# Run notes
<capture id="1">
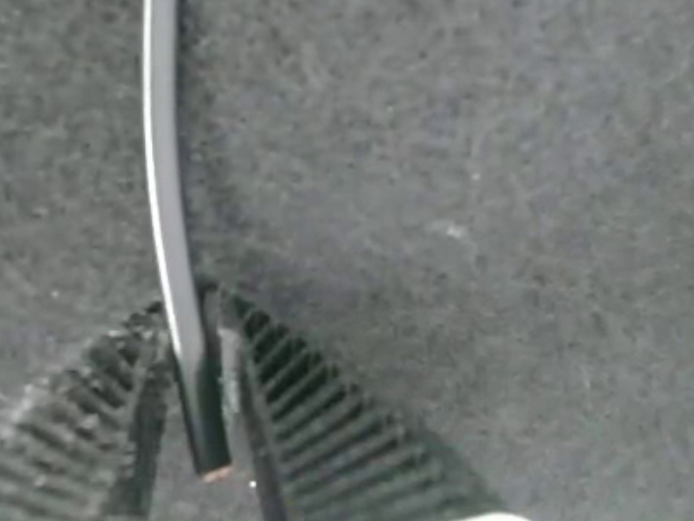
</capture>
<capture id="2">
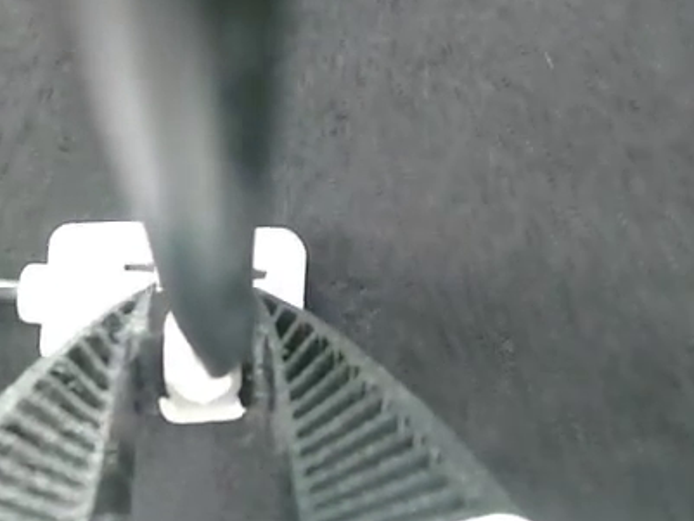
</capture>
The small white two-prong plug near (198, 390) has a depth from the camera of 5 inches.
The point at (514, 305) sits 6 inches from the camera.
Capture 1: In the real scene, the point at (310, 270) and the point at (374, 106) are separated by 1 inch, point to point.
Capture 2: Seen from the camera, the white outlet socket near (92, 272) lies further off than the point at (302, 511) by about 2 inches.
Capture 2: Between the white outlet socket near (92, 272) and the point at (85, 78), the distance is 2 inches.
